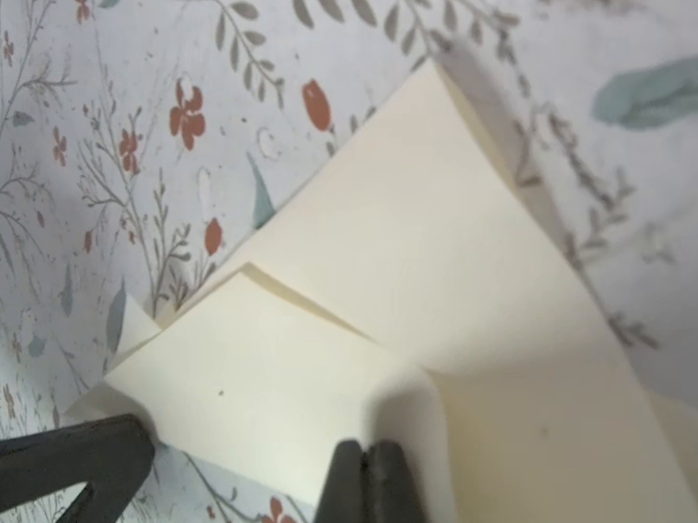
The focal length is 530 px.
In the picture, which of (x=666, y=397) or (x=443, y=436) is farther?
(x=443, y=436)

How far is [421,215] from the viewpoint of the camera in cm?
8.4

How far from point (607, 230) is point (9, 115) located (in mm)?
254

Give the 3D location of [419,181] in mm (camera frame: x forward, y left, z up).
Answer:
(83, -11, 12)

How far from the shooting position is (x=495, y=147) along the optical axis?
0.244 ft

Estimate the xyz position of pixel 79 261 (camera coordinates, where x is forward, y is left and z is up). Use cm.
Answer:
(20.3, 9.8, 0.2)

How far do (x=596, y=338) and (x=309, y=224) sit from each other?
54 mm

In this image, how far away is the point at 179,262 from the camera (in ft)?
0.484

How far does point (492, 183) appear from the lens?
0.245 feet

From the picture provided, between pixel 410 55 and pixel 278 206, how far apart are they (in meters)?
0.045

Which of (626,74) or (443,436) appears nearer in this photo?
(626,74)

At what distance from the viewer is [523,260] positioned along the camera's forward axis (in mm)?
74

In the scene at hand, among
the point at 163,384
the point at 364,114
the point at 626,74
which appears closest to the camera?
the point at 626,74

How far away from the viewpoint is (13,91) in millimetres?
225

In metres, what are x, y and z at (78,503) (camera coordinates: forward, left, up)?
(0.167, 0.076, -0.062)

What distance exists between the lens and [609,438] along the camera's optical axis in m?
0.072

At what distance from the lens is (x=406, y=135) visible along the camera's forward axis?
0.083 m

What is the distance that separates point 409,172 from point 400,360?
0.100 ft

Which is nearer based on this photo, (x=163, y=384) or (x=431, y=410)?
(x=431, y=410)

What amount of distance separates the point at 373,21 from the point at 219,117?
0.167ft

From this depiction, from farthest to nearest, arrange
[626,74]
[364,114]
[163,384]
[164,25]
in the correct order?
[163,384], [164,25], [364,114], [626,74]

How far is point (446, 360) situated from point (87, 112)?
14.6 cm

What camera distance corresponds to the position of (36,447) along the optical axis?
15.8 cm
